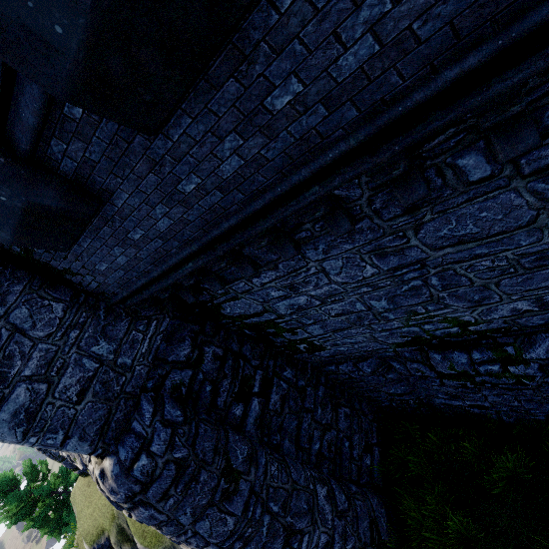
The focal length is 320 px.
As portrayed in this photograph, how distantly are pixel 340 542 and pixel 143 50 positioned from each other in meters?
10.0

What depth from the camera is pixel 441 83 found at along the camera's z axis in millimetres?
2205

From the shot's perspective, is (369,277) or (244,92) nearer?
(244,92)

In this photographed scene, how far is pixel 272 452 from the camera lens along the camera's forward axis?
26.4 ft

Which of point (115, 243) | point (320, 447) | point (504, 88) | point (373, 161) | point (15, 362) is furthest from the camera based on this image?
point (320, 447)

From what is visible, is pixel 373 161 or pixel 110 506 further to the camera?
pixel 110 506

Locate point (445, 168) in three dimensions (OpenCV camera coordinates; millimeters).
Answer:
(1859, -1161, 3419)

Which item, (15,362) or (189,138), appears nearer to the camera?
(189,138)

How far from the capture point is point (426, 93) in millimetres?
2277

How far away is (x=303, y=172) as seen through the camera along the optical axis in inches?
121

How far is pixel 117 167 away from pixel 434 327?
6.47 m

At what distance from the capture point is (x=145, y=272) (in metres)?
5.50

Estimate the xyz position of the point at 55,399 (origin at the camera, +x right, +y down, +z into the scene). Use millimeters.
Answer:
(-4146, 2357, 6153)

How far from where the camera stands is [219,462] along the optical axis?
6.92m

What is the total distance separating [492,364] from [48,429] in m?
8.94

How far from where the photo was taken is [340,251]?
4.97 meters

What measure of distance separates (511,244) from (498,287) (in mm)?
1188

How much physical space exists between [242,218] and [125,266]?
2741 mm

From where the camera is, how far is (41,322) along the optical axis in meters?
6.24

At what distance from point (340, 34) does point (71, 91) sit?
1.90 meters

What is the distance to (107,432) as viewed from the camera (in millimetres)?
6603

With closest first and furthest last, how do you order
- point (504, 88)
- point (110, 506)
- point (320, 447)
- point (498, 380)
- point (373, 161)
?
point (504, 88) → point (373, 161) → point (498, 380) → point (320, 447) → point (110, 506)

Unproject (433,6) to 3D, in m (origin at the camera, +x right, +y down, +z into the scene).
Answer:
(0.97, -1.64, 1.90)
